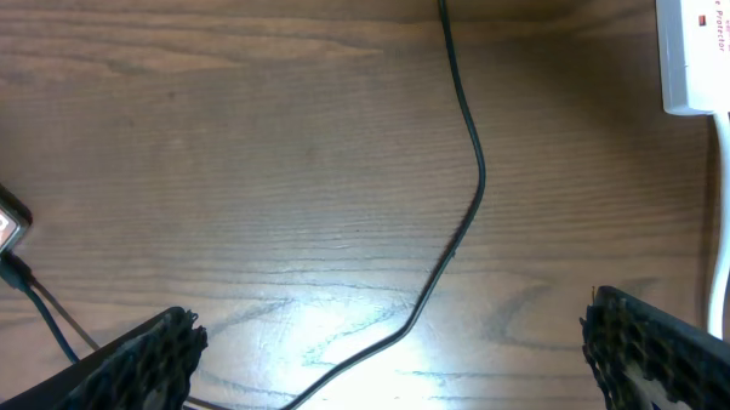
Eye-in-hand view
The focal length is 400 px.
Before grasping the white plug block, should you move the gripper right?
Yes.
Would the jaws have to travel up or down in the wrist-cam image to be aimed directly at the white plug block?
Up.
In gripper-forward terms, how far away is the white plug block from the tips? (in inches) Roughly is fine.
8 inches.
